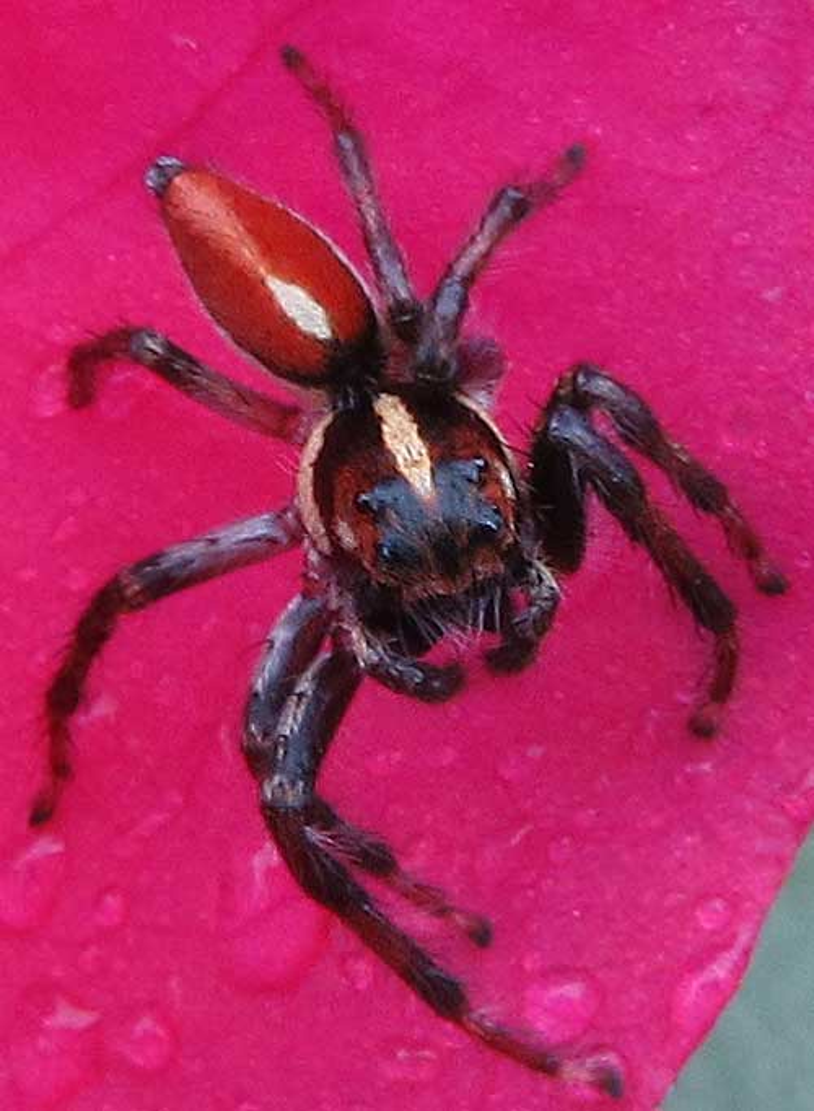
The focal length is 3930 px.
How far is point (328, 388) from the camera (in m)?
0.069
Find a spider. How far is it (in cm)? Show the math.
Pixel: (389, 512)
Opposite edges: (292, 48), (495, 1049)
Span in pixels = sqrt((495 - 292)**2 + (1049 - 48)**2) = 1021 px
Real span ~ 1.8 cm
Depth = focal length * real span / span in pixels = 3930 * 1.8 / 1021 = 6.9 cm
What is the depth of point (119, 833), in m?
0.065
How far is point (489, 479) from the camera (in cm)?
6.6
